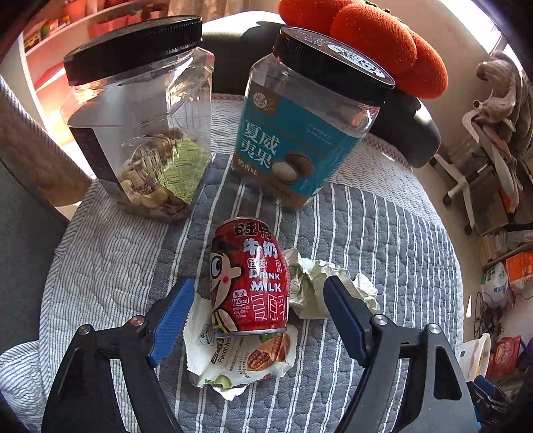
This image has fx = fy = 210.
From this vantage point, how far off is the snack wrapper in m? 0.135
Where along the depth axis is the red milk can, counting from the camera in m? 0.123
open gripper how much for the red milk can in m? 0.054
